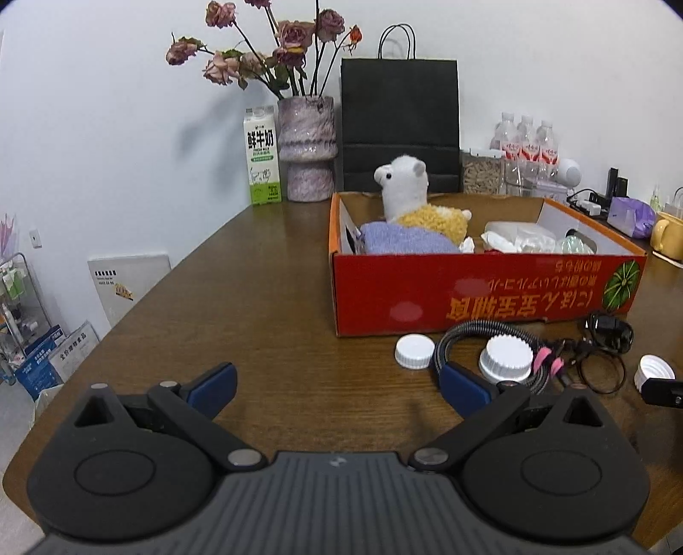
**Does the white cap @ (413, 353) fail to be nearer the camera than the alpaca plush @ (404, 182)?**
no

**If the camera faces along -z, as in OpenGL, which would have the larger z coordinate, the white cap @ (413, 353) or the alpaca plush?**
the white cap

